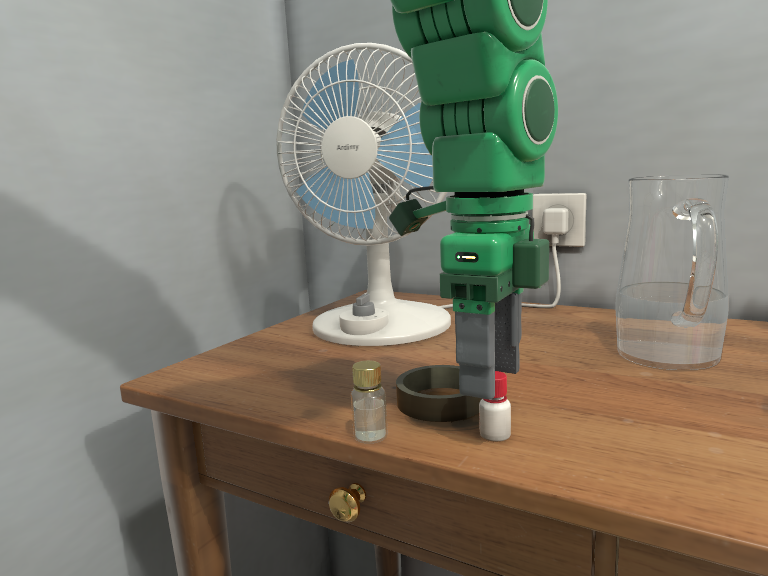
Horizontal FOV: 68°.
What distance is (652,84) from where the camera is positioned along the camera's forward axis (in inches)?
31.97

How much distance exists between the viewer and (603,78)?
2.766 ft

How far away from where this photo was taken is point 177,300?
0.934m

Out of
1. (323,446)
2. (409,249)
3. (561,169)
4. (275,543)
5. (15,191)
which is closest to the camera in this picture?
(323,446)

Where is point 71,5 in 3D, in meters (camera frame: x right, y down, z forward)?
(-0.415, -0.375, 0.756)

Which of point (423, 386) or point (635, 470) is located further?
point (423, 386)

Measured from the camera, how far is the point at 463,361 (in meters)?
0.463

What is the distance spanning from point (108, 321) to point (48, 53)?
0.366 meters

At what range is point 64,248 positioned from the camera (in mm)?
769

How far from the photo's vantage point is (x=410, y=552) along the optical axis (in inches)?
21.71

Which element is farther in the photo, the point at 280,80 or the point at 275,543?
the point at 275,543

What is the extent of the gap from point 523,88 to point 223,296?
74.2 centimetres

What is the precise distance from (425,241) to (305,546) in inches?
29.32

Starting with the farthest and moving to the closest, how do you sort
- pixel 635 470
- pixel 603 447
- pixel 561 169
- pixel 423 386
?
pixel 561 169 > pixel 423 386 > pixel 603 447 > pixel 635 470

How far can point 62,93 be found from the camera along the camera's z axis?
29.67 inches

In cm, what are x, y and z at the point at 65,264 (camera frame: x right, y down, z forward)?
(-43.1, -3.2, 77.2)

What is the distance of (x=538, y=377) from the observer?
2.091 ft

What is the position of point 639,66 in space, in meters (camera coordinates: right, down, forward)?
(0.366, -0.317, 0.816)

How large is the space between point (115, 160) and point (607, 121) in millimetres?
726

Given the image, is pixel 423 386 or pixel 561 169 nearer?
pixel 423 386

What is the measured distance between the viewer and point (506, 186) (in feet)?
1.380

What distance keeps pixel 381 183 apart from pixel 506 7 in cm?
47.4

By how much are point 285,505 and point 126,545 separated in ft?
1.358
